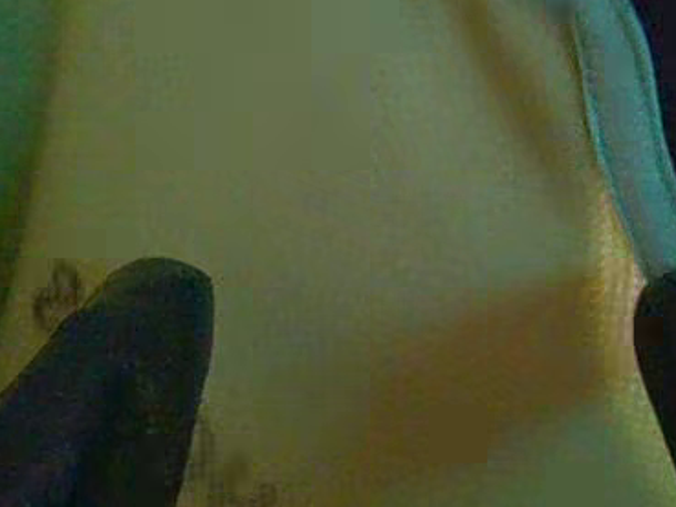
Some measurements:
1. How much further from the lens than the spot at (152, 434) is the spot at (539, 269), in millimeters?
28
2. How far is the green fabric near (372, 295) to the spot at (152, 434), in millimeters?
44
3. 80 millimetres — is the green fabric near (372, 295) closer than that to the camera? Reply YES or NO.
NO
4. I need to know: is the spot at (669, 392) nearer the camera than the spot at (413, 332) is? Reply YES or NO.
YES
5. Please report the distance between the lens and the spot at (512, 57). (in millimeters)
93
6. Depth to the spot at (270, 105), please. (in millimeters)
107
7. Estimate depth: the spot at (359, 119). (in millimeters)
103
